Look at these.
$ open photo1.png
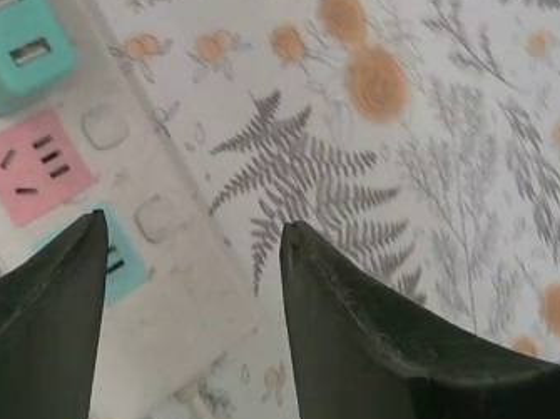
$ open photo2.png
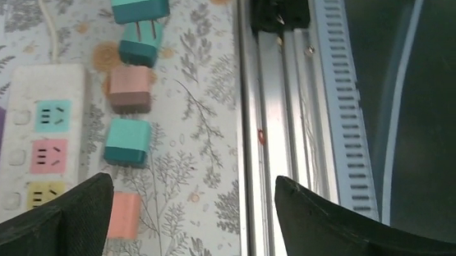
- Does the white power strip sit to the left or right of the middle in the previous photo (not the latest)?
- left
